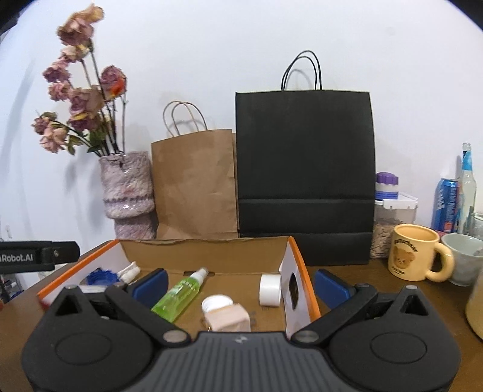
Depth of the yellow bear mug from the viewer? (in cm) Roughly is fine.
29 centimetres
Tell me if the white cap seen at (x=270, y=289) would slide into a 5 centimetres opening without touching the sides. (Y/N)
Y
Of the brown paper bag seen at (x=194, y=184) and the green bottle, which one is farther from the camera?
the brown paper bag
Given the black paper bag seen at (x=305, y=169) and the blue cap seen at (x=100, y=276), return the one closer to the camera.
the blue cap
